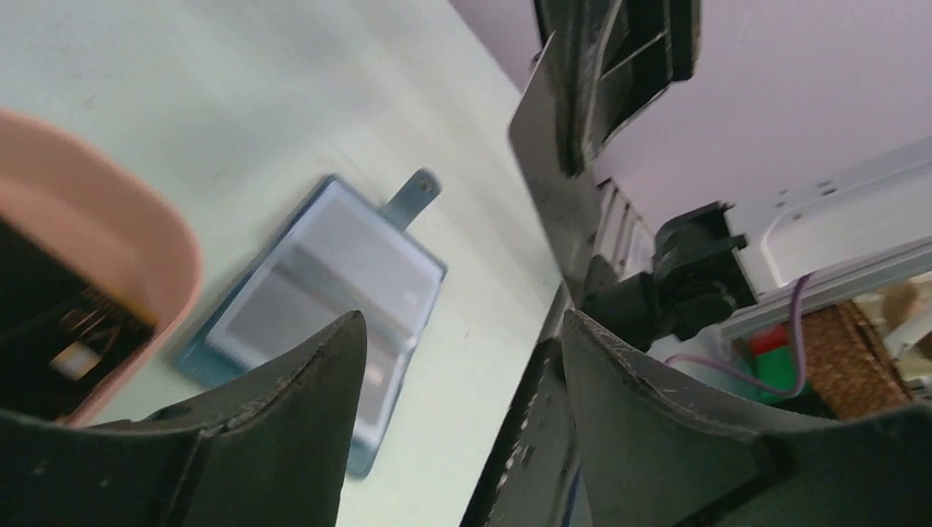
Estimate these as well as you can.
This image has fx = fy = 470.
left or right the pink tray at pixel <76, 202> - Left.
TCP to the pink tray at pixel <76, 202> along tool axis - 6 centimeters.
